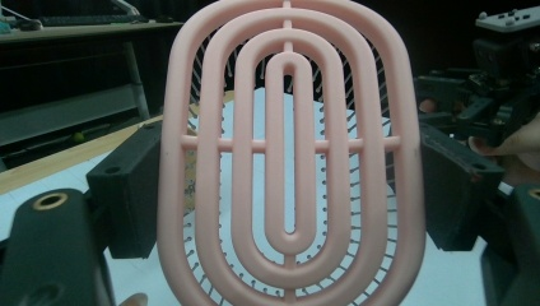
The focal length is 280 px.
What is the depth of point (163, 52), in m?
2.03
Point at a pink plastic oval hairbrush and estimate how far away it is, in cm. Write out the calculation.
Pixel: (278, 269)
Opposite edges: (162, 152), (419, 152)
Apparent span = 419 − 162 = 257 px
True span ≈ 6.6 cm
Depth = focal length × true span / apparent span = 280 × 6.6 / 257 = 7.2 cm
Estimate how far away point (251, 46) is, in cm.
8.2
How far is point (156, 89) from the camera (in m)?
1.87
